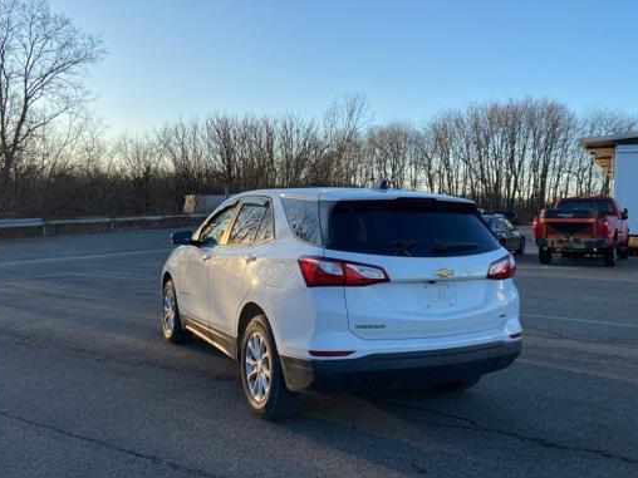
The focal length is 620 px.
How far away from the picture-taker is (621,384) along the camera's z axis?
579 cm

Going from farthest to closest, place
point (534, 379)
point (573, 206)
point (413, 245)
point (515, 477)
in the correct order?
point (573, 206) → point (534, 379) → point (413, 245) → point (515, 477)

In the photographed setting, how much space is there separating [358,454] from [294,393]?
0.73 metres

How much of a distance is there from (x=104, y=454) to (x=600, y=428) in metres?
3.56

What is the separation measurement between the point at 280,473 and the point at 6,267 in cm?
1485

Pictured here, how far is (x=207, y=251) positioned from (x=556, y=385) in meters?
3.55

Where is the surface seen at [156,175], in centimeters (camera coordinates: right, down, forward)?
(-1241, -490, 4746)

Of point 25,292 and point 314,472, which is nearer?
point 314,472

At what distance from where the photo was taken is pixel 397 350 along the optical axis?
4315 millimetres

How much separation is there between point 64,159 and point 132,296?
28.7 metres

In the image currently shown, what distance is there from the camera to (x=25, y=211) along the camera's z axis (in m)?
33.7

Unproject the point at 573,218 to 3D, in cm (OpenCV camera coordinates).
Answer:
(707, -56, 1719)

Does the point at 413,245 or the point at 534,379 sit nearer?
the point at 413,245

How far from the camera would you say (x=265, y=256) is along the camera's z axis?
4911 mm

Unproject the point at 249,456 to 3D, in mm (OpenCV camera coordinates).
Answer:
(-460, 1433, 4162)

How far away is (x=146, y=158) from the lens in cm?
4745

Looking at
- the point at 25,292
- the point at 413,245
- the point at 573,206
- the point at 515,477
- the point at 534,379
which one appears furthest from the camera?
the point at 573,206

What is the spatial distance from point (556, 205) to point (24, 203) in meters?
27.7

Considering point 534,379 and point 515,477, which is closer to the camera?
point 515,477

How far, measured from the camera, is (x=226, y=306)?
5561 millimetres

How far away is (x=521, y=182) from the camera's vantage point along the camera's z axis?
71415mm

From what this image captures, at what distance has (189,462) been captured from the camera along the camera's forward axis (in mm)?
4061

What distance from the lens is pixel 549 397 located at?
17.7ft
